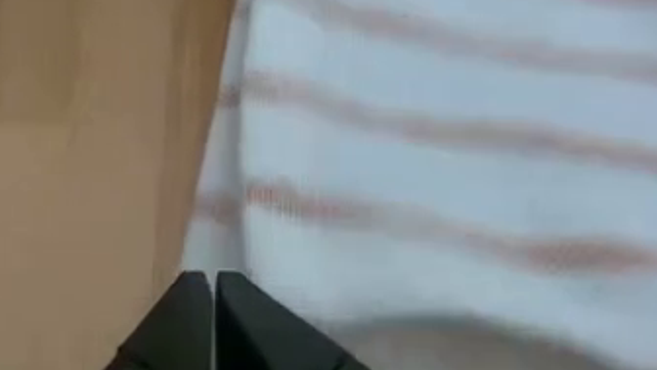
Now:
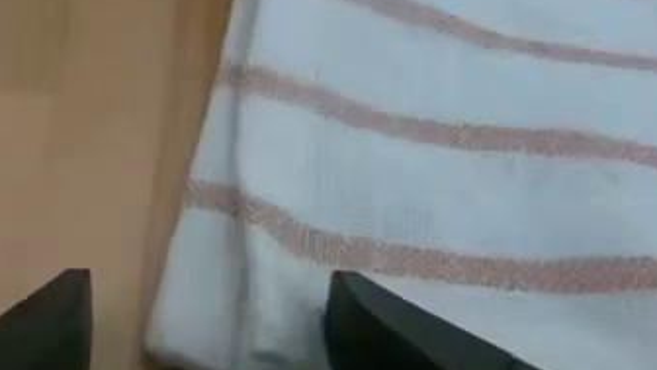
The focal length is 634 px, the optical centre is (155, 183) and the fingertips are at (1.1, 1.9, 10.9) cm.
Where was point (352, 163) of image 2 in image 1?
[349, 161]
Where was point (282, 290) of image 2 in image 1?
[287, 277]
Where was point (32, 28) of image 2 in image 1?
[45, 62]
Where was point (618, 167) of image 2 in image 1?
[599, 160]
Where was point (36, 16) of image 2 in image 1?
[48, 51]
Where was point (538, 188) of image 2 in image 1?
[524, 179]
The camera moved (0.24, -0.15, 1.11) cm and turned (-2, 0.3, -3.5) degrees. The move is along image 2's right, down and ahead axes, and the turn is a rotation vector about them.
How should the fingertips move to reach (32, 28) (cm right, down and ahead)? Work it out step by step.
Match in image 1: (45, 62)
Lens distortion: small
Corrected for the turn = (45, 62) rotated by (2, -0.3, 3.5) degrees = (49, 32)
Shift in x = 49 - 32 = 17 px
Pixels from centre = 49 - 155 = -106 px
Depth = (focal length * move right - pixels from centre * move ahead) / shift = (634 * 0.24 - (-106) * 1.11) / 17 = (152.16 - (-117.66)) / 17 = 269.82 / 17 = 15.9 cm
Right of the camera = (x - centre x) * depth / focal length = (32 - 155) * 15.9 / 634 = -3.1 cm
Down from the camera = (y - centre y) * depth / focal length = (28 - 183) * 15.9 / 634 = -3.9 cm
Offset = (right, down, depth) - fingertips = (-3.1, -3.9, 15.9) - (1.1, 1.9, 10.9) = (-4.2, -5.8, 5.0) cm
Is that point where the fingertips would close? no
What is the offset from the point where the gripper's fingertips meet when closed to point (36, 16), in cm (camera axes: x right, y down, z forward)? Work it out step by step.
Match in image 1: (48, 51)
Lens distortion: small
Corrected for the turn = (48, 51) rotated by (2, -0.3, 3.5) degrees = (53, 21)
Shift in x = 53 - 36 = 17 px
Pixels from centre = 53 - 155 = -102 px
Depth = (focal length * move right - pixels from centre * move ahead) / shift = (634 * 0.24 - (-102) * 1.11) / 17 = (152.16 - (-113.22)) / 17 = 265.38 / 17 = 15.6 cm
Right of the camera = (x - centre x) * depth / focal length = (36 - 155) * 15.6 / 634 = -2.9 cm
Down from the camera = (y - centre y) * depth / focal length = (16 - 183) * 15.6 / 634 = -4.1 cm
Offset = (right, down, depth) - fingertips = (-2.9, -4.1, 15.6) - (1.1, 1.9, 10.9) = (-4.0, -6.0, 4.7) cm
Is that point where the fingertips would close? no
